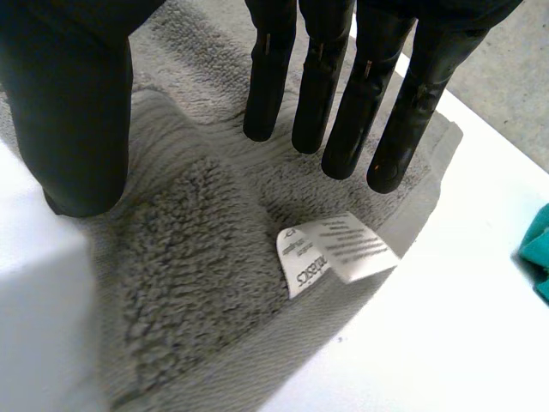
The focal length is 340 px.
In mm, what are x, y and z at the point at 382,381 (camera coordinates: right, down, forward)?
(38, 61, 116)

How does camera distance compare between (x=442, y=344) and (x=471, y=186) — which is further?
(x=471, y=186)

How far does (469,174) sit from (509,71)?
1.083 ft

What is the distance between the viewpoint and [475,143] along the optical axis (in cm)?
40.3

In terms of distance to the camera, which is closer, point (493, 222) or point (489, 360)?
point (489, 360)

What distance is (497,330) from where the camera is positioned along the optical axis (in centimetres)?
16.8

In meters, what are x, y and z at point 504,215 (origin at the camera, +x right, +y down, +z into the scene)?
(0.197, 0.011, 0.282)

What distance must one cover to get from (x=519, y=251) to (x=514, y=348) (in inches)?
4.18

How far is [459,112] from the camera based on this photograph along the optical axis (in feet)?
1.609

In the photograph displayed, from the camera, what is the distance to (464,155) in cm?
34.3

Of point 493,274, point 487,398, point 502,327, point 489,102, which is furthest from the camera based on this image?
point 489,102

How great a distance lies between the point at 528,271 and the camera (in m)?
0.228

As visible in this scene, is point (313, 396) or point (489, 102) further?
point (489, 102)

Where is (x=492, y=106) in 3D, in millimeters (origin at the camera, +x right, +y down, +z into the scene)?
(359, -158, 543)

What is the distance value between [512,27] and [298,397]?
622mm

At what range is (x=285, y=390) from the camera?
100 mm

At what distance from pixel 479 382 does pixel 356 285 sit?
6.5 centimetres

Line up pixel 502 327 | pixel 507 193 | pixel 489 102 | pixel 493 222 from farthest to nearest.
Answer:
pixel 489 102, pixel 507 193, pixel 493 222, pixel 502 327

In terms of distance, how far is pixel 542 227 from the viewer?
0.947 ft

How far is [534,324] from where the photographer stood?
19.0 centimetres

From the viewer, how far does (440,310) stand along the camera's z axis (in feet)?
0.516

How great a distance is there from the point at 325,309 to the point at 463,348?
7.3 centimetres

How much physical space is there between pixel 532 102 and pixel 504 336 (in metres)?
0.497
